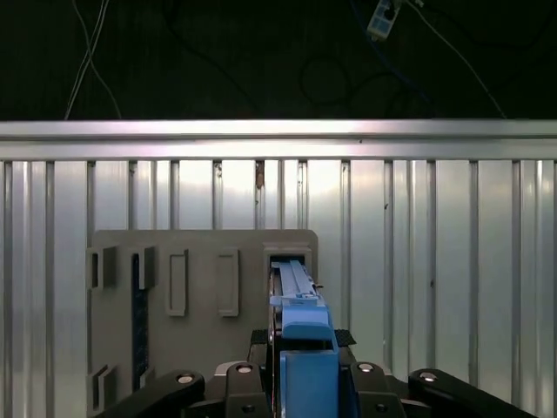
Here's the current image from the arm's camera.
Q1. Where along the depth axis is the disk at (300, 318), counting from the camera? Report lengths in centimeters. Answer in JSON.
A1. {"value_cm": 12.7}

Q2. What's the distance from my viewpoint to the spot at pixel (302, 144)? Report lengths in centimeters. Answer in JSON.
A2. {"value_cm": 32.1}

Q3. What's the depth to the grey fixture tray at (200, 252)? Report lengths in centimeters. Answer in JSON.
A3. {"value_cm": 31.2}

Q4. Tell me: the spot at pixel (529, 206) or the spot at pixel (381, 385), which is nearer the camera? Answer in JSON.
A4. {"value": "spot at pixel (381, 385)"}

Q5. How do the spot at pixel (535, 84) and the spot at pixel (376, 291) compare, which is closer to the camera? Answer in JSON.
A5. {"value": "spot at pixel (376, 291)"}

